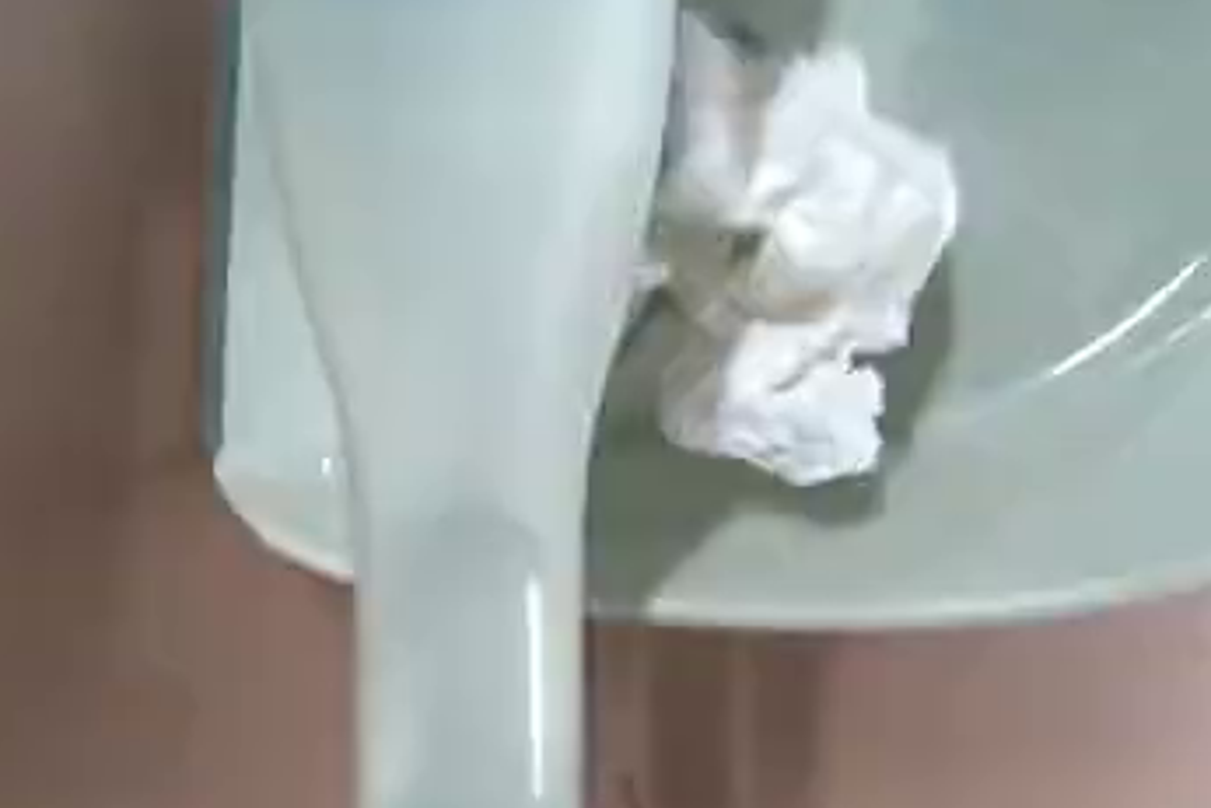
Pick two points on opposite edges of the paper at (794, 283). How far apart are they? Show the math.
True size ≈ 5.3 cm
Edge pixels: (766, 474), (830, 48)
Size in the image = √((830 - 766)² + (474 - 48)²) = 431 px
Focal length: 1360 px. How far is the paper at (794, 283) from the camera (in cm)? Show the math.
Distance = focal length × true size / size in the image = 1360 × 5.3 / 431 = 16.7 cm
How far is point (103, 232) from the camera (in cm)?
18.4
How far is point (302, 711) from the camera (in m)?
0.210
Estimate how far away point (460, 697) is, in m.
0.129
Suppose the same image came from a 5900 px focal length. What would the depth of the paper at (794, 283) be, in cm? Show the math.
Distance = focal length × true size / size in the image = 5900 × 5.3 / 431 = 72.6 cm
